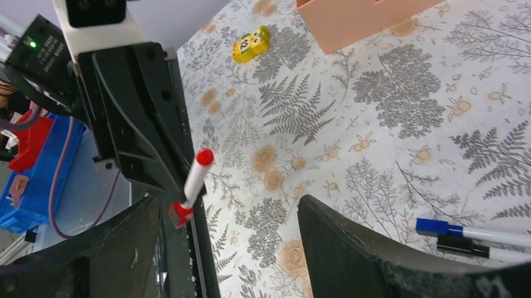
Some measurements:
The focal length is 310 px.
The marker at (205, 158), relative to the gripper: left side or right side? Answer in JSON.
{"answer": "left"}

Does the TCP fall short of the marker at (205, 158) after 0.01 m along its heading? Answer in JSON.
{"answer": true}

